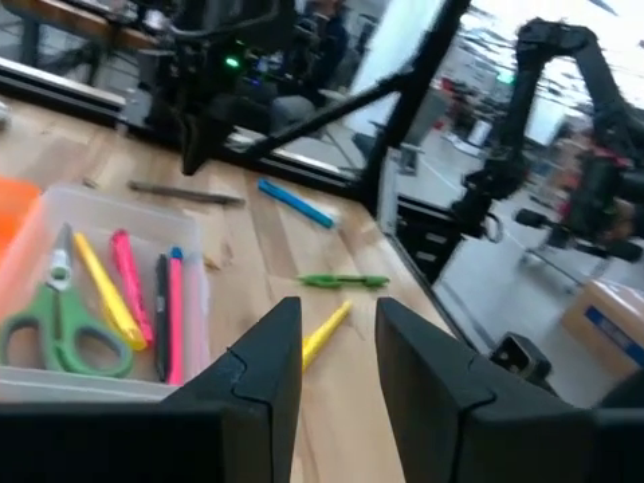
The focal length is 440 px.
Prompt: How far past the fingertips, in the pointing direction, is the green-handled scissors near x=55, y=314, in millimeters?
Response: 156

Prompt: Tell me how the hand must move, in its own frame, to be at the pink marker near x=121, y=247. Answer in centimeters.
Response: left by 16.9, then down by 7.4, then forward by 25.2

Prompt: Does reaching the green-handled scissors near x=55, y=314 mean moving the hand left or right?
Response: left

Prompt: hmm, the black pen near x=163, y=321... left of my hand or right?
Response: left

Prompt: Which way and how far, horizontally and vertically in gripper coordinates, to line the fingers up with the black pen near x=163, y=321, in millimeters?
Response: left by 116, then down by 108

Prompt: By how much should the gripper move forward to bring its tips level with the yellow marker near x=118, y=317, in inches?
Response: 6.7

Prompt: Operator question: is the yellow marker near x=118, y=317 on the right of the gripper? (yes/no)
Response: no

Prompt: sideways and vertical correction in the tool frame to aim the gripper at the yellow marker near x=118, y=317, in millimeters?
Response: left by 141, then down by 95

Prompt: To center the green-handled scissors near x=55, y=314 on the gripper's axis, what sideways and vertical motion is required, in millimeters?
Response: left by 176, then down by 85

